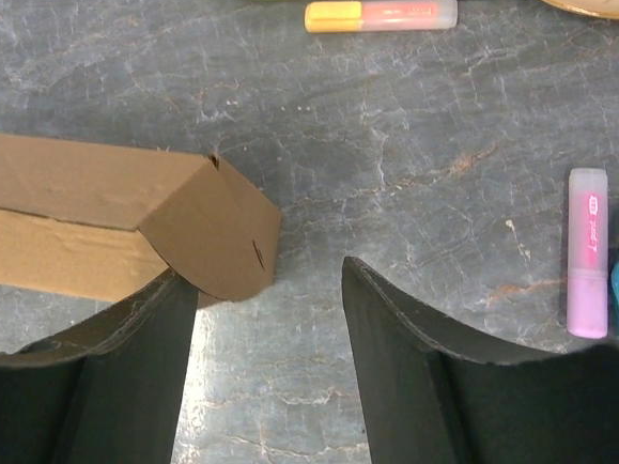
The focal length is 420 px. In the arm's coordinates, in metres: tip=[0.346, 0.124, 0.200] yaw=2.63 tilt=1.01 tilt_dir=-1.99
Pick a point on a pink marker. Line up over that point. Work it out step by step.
Pink marker: pixel (587, 268)
Going straight down, the gripper lands at: (309, 265)
Gap right in the picture: about 0.193 m
Gap up in the picture: about -0.004 m
Picture right, in the arm's axes = (cos(yaw), sin(yaw)) = (cos(2.63), sin(2.63)) = (-0.872, 0.490)
Picture up, in the arm's axes = (-sin(yaw), cos(yaw)) = (-0.490, -0.872)
Move = gap right * picture right + gap up * picture up = 0.193 * (-0.872, 0.490) + (-0.004) * (-0.490, -0.872) = (-0.166, 0.098) m
Goal = tip + move = (0.346, 0.124) + (-0.166, 0.098) = (0.180, 0.222) m
Length of the move = sqrt((-0.166)^2 + 0.098^2) = 0.193 m
Lined up to begin with (within 0.02 m)? 0.193 >= 0.02, so no
